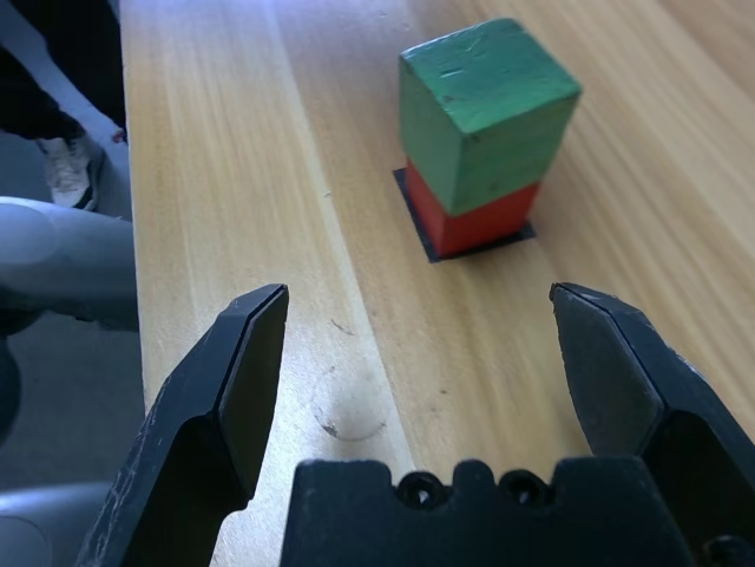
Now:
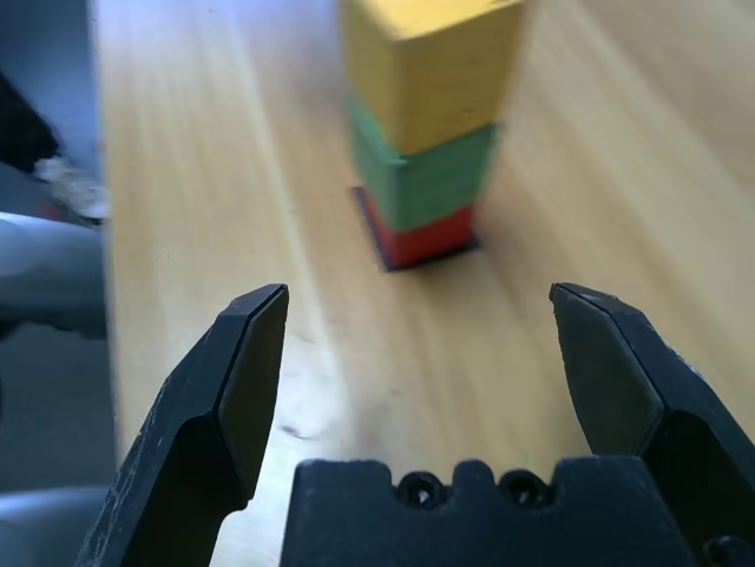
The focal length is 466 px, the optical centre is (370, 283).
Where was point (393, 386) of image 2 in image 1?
[441, 383]
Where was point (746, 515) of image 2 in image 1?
on the gripper
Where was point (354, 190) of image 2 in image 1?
[399, 172]
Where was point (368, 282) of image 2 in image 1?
[412, 271]
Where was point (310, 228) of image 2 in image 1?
[349, 212]
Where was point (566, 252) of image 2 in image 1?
[628, 242]
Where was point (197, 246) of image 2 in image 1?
[229, 229]
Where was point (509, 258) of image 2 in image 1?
[565, 247]
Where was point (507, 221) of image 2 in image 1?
[562, 208]
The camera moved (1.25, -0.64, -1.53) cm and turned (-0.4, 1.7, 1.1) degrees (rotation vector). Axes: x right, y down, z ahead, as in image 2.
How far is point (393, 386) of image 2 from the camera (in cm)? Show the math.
Same point in image 1: (441, 383)
Lens distortion: small
Without the rotation = (441, 383) rotated by (0.4, -1.7, -1.1) degrees = (429, 378)
Parallax in x = 429 - 393 = 36 px
Pixels from centre = 429 - 370 = 59 px
Depth = (focal length × move right - pixels from centre × move ahead) / parallax = (466 × 1.25 - 59 × (-1.53)) / 36 = (582.5 - (-90.27)) / 36 = 672.77 / 36 = 18.7 cm
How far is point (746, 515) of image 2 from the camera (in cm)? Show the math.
Same point in image 1: it moves with the camera, so can't triangulate
Depth by eye ≈ 6.4 cm
